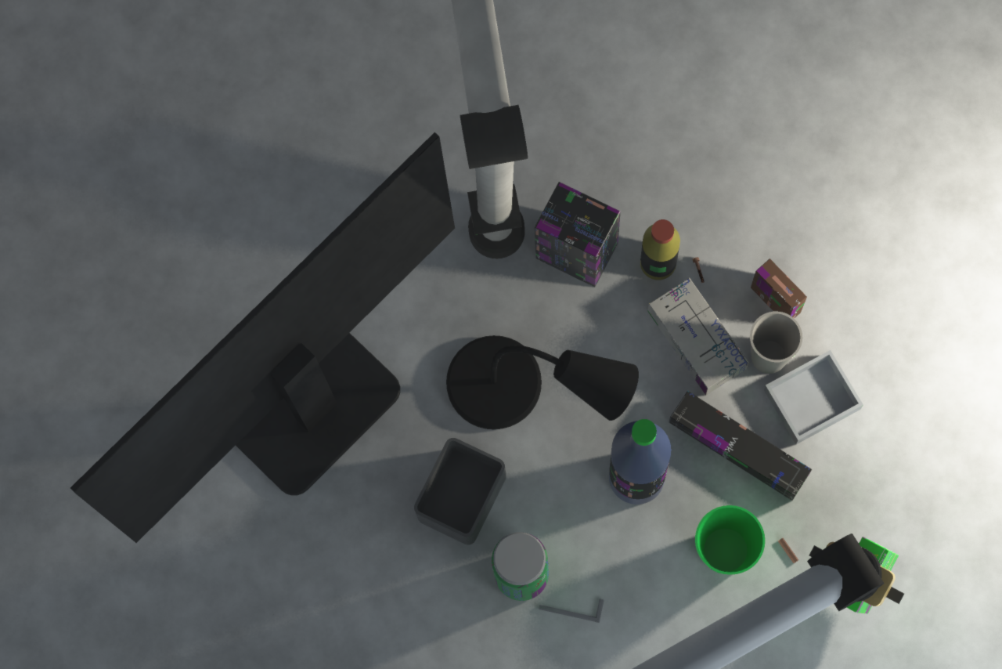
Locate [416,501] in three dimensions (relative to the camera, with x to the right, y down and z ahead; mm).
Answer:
(-113, 222, 2876)

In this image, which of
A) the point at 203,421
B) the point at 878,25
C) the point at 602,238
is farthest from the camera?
the point at 878,25

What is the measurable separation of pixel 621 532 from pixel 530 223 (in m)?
0.453

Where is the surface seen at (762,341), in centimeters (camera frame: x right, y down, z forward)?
(35.9, 1.0, 298.3)

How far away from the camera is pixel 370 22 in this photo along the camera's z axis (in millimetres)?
3124

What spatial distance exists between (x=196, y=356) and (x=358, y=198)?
317 millimetres

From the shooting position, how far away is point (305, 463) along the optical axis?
2955 mm

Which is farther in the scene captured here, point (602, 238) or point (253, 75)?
point (253, 75)

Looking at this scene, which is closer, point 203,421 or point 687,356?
point 203,421

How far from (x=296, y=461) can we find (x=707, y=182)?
69.3 cm

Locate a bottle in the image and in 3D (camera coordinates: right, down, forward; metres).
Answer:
(660, 250), at (0.213, -0.112, 2.898)

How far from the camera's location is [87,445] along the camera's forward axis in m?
2.980

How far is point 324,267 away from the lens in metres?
2.569

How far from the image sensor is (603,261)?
116.95 inches

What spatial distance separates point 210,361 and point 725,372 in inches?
30.57

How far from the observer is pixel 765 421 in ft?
9.712

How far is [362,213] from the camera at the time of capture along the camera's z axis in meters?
2.532

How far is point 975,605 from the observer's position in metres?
2.889
